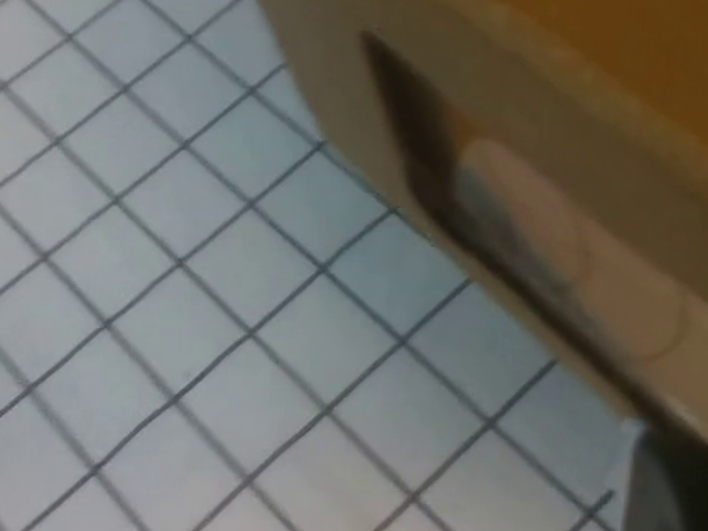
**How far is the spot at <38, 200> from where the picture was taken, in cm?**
Approximately 46.5 centimeters.

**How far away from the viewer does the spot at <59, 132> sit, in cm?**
The camera is 48.4 centimeters from the spot at <59, 132>.

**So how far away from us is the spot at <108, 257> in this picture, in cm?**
I'd estimate 44.6 centimeters.

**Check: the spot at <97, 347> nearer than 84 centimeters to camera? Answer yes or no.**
yes

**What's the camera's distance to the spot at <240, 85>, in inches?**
Approximately 19.3 inches.

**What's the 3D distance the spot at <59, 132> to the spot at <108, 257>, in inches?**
They're about 3.1 inches apart.

